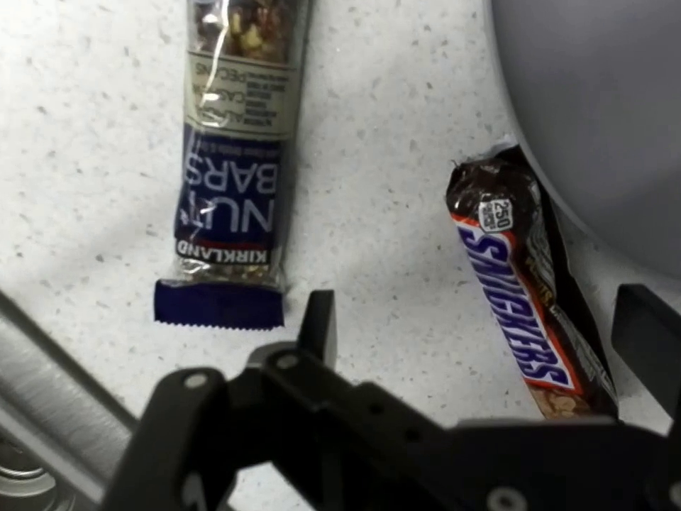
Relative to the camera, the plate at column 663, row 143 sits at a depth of 0.185 metres.
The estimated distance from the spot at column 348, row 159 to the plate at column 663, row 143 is 0.118 metres.
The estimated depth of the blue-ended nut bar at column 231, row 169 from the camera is 0.168 metres.
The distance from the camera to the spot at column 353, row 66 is 0.176 metres.
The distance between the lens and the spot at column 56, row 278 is 0.201 metres.
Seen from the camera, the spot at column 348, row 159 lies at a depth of 0.188 metres.
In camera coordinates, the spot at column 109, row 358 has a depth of 0.216 metres.
